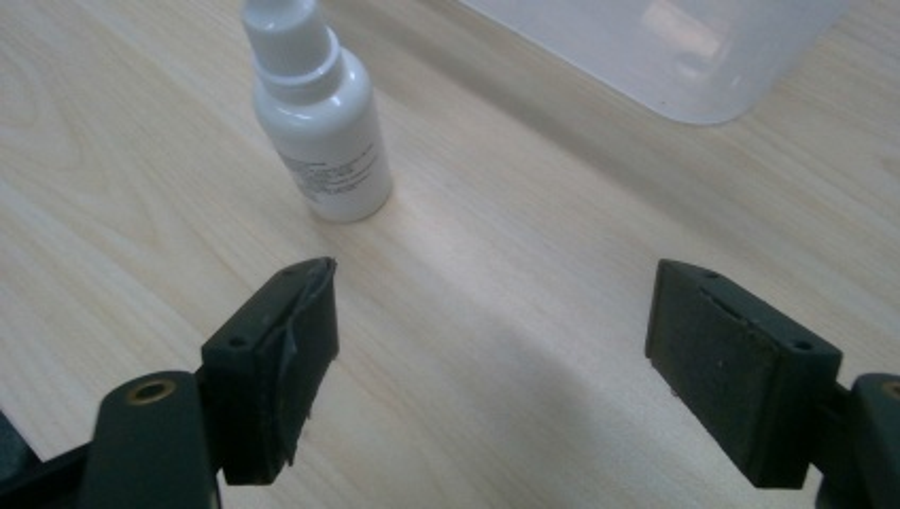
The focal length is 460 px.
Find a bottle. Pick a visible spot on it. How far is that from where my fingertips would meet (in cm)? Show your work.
Where the fingertips would meet: at (485, 281), depth ~ 11.2 cm
Bottle: at (319, 117), depth ~ 10.9 cm
Forward = object depth - fingertip depth = 10.9 - 11.2 = -0.3 cm
Right of the fingertips ~ -4.0 cm
Down from the fingertips ~ -3.9 cm
Total distance = sqrt(forward**2 + right**2 + down**2) = sqrt((-0.3)**2 + (-4.0)**2 + (-3.9)**2) = 5.6 cm
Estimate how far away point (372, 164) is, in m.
0.134
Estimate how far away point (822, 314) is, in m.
0.143
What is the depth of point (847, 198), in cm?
15.8
